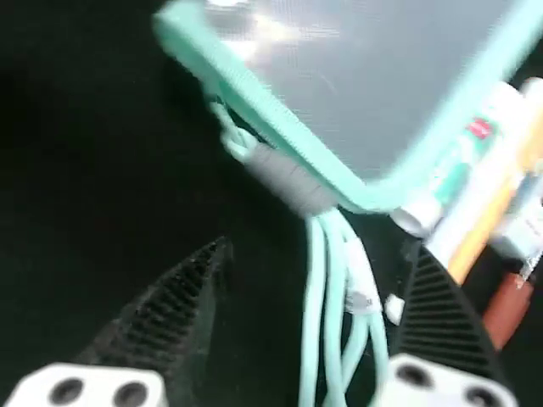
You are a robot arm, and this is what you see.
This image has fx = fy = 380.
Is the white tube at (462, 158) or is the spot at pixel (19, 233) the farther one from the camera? the white tube at (462, 158)
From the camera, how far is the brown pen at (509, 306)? 17.5 cm
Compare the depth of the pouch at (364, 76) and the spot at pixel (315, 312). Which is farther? the pouch at (364, 76)
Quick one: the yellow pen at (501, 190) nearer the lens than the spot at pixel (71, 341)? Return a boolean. false
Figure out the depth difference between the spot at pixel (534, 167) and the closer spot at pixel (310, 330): 2.7 cm
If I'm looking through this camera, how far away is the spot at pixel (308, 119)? 18.3 cm
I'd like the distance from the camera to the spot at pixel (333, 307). 15.8 cm
